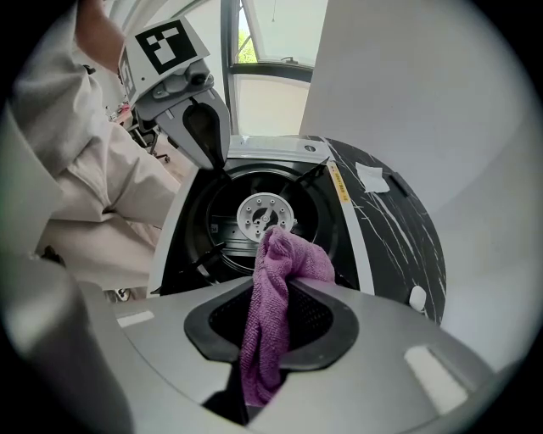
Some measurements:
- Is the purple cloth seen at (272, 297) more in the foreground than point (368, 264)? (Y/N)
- Y
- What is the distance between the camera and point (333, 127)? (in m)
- approximately 0.594 m
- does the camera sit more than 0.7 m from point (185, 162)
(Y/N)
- Y
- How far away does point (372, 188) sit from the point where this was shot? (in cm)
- approximately 30.6 cm
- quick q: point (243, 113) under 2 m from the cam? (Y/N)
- Y
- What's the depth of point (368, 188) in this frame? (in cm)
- approximately 30.5 cm
